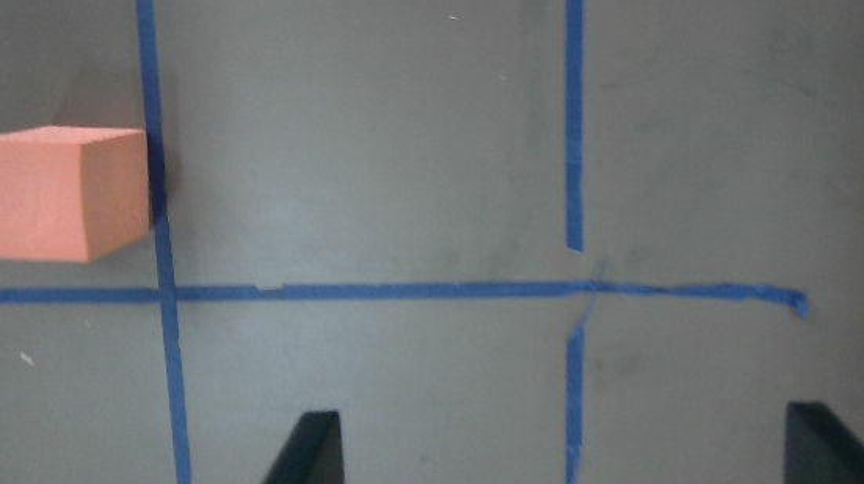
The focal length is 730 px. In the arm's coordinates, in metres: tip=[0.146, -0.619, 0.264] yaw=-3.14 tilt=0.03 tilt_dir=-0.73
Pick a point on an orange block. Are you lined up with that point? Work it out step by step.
Orange block: pixel (74, 184)
Spot straight below the gripper: (541, 224)
Offset right in the image ≈ -0.237 m
Offset up in the image ≈ 0.035 m
Image right, in the arm's axes = (cos(yaw), sin(yaw)) = (cos(-3.14), sin(-3.14)) = (-1.000, -0.002)
Image up, in the arm's axes = (-sin(yaw), cos(yaw)) = (0.002, -1.000)
Move = offset right * image right + offset up * image up = -0.237 * (-1.000, -0.002) + 0.035 * (0.002, -1.000) = (0.237, -0.035) m
Target = tip + move = (0.146, -0.619) + (0.237, -0.035) = (0.383, -0.654) m
Length of the move = sqrt(0.237^2 + (-0.035)^2) = 0.240 m
Lined up (within 0.02 m)? 0.240 >= 0.02, so no
